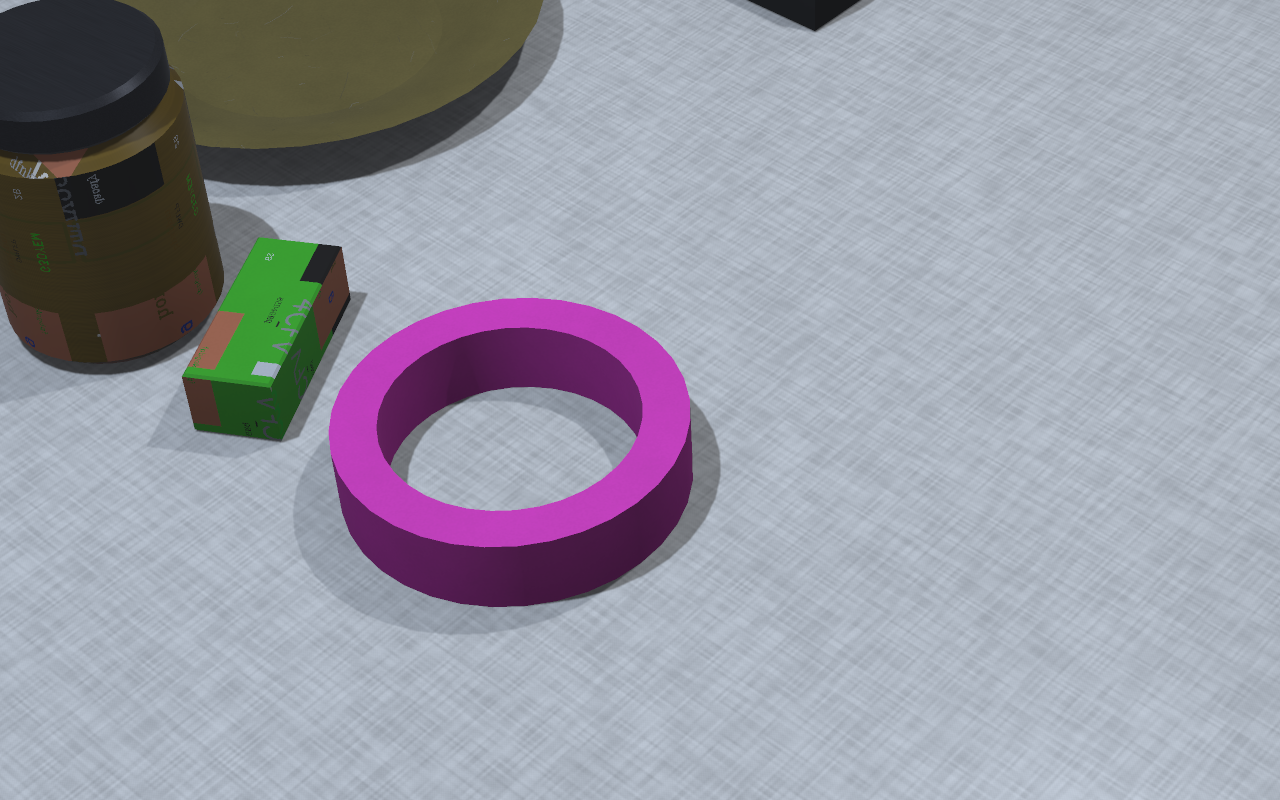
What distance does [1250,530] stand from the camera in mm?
640

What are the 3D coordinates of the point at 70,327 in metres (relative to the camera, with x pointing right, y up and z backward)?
(-0.173, 0.022, -0.697)

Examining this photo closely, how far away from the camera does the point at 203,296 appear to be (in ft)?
2.34

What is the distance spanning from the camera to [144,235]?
0.68 m

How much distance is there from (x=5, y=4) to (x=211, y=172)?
145mm

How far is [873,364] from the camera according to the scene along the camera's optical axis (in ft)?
2.29

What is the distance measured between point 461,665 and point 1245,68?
14.53 inches

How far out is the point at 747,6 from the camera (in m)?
0.84

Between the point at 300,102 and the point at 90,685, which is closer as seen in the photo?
the point at 90,685

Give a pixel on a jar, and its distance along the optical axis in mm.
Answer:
(99, 186), 663 mm

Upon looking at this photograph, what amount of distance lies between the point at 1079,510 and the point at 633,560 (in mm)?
127

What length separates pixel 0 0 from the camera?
0.87 m

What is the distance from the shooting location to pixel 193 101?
2.644ft

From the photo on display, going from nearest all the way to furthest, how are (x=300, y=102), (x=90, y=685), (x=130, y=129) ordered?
(x=90, y=685) → (x=130, y=129) → (x=300, y=102)

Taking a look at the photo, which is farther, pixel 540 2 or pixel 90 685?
pixel 540 2

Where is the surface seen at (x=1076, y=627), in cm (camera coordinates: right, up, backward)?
(11.7, -6.1, -61.7)

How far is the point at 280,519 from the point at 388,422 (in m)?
0.04

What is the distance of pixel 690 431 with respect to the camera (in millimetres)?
650
